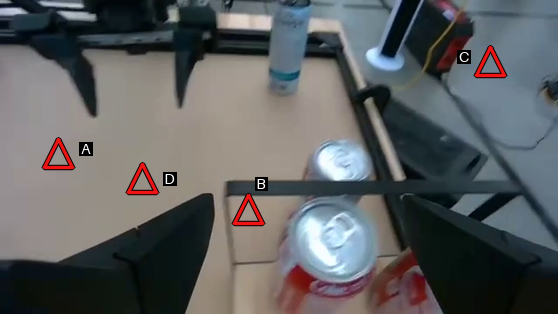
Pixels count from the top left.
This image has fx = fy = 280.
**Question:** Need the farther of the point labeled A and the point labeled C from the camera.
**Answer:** the point labeled C

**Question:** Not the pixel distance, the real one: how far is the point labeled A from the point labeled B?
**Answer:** about 27.8 cm

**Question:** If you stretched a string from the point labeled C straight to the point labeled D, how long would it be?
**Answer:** about 288.6 cm

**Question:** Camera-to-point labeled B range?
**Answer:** about 37.1 cm

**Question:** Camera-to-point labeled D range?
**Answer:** about 38.0 cm

